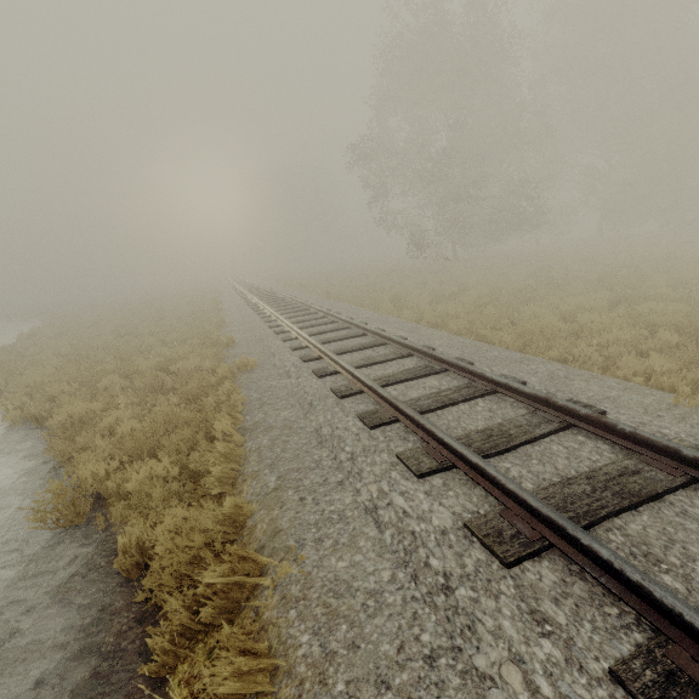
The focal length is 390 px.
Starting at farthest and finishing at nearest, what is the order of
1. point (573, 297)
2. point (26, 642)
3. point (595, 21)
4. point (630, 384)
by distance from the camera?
point (595, 21) > point (573, 297) > point (630, 384) > point (26, 642)

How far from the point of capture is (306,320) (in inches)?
518

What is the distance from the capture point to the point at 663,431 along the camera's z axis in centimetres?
411

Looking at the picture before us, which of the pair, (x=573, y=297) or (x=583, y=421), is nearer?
(x=583, y=421)

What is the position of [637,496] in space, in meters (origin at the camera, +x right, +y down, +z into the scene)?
(2.31, 1.19, 3.15)

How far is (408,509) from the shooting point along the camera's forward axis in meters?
3.49

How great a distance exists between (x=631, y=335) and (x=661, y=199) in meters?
28.9

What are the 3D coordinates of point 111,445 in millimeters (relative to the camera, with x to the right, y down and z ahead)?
(-4045, 1638, 6558)

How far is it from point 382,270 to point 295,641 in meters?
32.1

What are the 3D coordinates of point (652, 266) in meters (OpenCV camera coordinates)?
(12.47, -3.42, 16.10)

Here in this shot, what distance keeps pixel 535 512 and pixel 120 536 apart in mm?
4049

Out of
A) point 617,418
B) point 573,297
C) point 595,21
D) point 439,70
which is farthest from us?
point 595,21

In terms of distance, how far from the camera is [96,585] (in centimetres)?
401

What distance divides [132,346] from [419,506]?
13.1 meters

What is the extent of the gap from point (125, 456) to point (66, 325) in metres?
22.2

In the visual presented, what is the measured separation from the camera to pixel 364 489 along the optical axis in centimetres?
397

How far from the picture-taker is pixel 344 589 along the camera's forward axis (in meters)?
2.91

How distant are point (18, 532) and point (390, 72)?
29.9 m

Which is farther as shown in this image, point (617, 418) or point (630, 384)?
point (630, 384)

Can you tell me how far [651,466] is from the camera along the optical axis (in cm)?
349

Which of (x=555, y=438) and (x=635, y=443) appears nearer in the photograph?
(x=635, y=443)

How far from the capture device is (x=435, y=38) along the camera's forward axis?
946 inches

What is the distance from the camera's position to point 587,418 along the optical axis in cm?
419
